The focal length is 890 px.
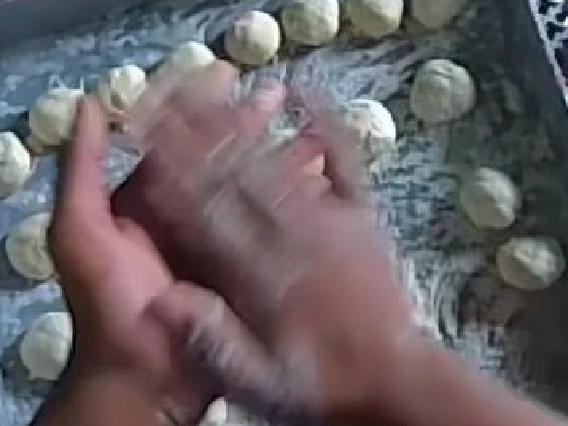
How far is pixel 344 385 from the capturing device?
361 millimetres

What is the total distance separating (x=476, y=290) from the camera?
2.200 feet

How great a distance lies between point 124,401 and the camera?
338mm

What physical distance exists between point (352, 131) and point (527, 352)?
0.210 m

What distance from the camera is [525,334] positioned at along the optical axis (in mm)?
659

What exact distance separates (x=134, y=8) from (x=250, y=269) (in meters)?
0.431

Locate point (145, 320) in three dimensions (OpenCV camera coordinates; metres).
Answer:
(-0.053, 0.041, 0.337)

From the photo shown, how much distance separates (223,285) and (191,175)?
4.7 centimetres

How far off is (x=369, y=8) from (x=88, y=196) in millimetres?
419

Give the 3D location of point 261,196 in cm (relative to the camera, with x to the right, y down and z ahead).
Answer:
(-0.9, -0.7, 36.8)

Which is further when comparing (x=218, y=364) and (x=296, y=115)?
(x=296, y=115)

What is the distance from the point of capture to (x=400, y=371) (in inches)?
14.60

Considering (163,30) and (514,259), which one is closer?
(514,259)

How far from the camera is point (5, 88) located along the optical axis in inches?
27.87

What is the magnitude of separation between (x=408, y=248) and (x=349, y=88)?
139 millimetres

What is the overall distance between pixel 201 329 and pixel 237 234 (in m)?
0.043

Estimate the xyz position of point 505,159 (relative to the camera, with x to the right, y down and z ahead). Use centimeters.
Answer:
(17.1, -4.1, 69.3)

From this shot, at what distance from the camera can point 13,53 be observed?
72.1 cm

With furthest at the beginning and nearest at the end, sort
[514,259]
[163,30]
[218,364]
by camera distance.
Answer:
[163,30], [514,259], [218,364]

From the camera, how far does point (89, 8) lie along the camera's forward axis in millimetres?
723

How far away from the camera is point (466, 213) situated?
0.681 metres

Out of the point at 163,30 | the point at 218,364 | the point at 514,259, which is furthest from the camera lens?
the point at 163,30

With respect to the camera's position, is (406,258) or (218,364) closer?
(218,364)
